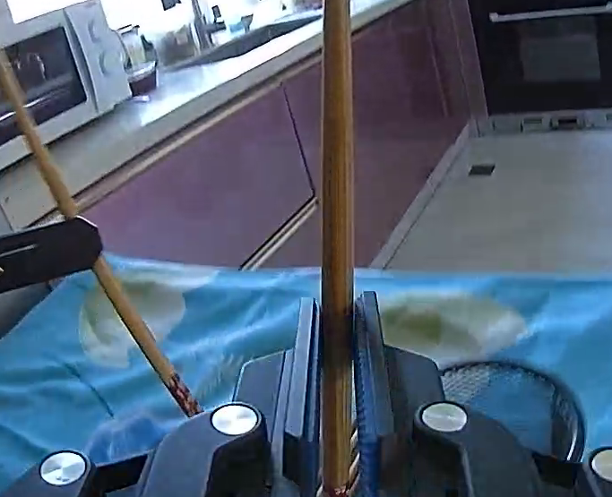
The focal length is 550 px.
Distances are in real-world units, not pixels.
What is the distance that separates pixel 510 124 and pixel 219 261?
72.41 inches

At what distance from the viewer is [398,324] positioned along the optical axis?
41.8 cm

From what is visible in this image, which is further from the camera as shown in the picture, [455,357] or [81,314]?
[81,314]

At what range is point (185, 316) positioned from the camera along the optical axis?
51.4 cm

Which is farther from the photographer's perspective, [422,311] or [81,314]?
[81,314]

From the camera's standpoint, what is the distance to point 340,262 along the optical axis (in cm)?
11.8

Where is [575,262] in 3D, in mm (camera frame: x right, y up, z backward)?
(819, -61, -1542)

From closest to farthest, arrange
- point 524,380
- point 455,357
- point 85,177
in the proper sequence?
point 524,380 < point 455,357 < point 85,177

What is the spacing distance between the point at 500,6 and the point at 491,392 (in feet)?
7.619

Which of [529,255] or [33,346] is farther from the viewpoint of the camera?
[529,255]

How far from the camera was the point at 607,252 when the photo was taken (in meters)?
1.525

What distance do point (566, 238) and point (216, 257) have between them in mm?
1171

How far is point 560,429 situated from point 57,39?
1071mm

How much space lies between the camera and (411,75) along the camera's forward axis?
1.962 metres

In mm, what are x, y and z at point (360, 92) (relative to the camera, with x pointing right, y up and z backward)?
(164, 467, -1606)

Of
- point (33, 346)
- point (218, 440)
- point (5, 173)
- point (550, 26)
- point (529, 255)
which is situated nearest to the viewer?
point (218, 440)

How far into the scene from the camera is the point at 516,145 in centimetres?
232.1

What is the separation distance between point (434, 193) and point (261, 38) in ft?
3.020

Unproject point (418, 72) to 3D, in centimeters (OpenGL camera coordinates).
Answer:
(43.3, 67.7, -202.0)

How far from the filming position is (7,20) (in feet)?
3.840

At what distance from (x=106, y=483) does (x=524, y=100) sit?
2.580 m

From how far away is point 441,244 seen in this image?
6.092 feet

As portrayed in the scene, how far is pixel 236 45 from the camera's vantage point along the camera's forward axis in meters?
1.715
